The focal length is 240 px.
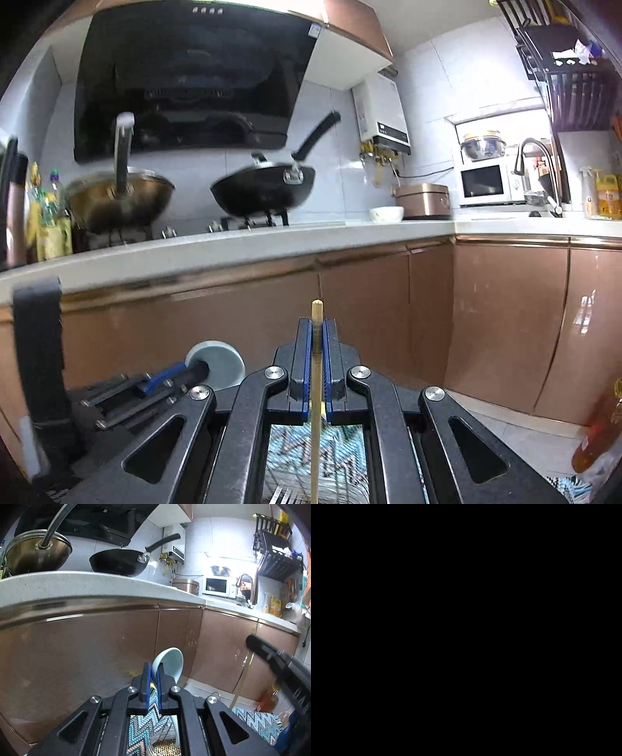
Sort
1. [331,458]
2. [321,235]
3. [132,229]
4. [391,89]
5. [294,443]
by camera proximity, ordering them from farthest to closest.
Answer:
[391,89] > [132,229] > [321,235] > [294,443] > [331,458]

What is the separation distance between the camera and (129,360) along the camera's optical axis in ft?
0.84

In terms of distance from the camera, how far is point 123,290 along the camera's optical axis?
0.26 meters

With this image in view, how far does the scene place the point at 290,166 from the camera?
1.842ft

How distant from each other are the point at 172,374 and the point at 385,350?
544 millimetres

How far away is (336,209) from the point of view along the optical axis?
3.867ft

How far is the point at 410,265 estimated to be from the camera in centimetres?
61.3

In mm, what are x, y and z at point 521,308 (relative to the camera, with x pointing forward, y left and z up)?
(574, -681, -146)

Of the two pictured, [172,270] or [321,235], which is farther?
[321,235]

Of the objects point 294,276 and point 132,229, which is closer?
point 294,276

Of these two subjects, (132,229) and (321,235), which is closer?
(321,235)

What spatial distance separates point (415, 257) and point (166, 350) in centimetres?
61.9

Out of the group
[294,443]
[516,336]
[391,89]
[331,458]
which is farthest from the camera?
[391,89]

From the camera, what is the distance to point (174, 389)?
12.5cm

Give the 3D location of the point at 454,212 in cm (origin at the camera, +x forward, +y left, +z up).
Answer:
(123.6, -82.1, 30.8)

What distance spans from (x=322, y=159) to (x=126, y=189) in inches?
37.32

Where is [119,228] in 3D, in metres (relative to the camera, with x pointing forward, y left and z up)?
(0.427, 0.471, 0.088)

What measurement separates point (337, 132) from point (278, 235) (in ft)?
3.46

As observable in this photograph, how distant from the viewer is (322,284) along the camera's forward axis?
450mm

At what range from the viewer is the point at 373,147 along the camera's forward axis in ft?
4.04

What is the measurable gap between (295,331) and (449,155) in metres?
1.40

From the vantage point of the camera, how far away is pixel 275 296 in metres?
0.40

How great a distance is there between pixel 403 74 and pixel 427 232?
148.2cm
